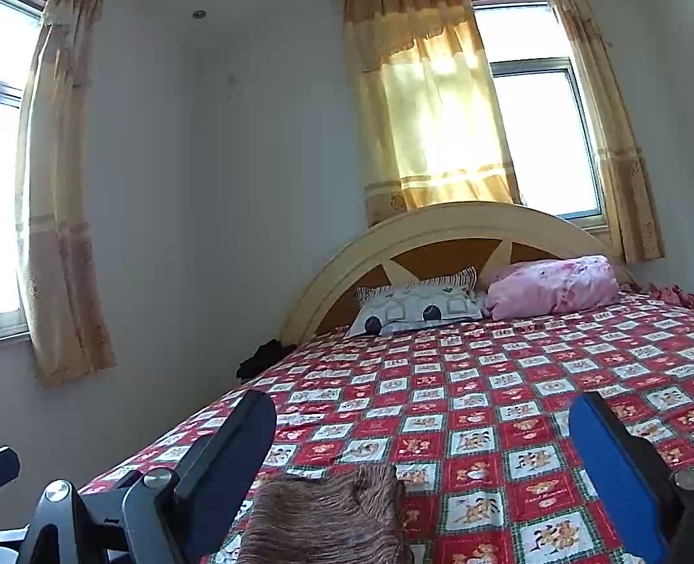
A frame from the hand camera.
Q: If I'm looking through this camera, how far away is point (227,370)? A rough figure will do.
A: Approximately 8 ft.
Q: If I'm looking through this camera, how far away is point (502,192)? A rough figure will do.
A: Approximately 6 ft.
